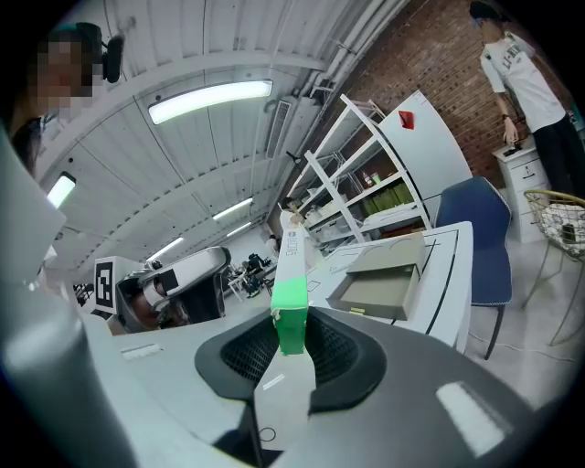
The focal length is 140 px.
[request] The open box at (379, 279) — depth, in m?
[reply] 0.376 m
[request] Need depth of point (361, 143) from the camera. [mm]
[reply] 1716 mm
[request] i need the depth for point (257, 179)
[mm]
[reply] 3637 mm
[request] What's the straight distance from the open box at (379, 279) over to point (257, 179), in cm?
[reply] 389.6 cm
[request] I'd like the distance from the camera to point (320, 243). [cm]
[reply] 291.9 cm
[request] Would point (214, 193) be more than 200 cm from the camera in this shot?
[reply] Yes
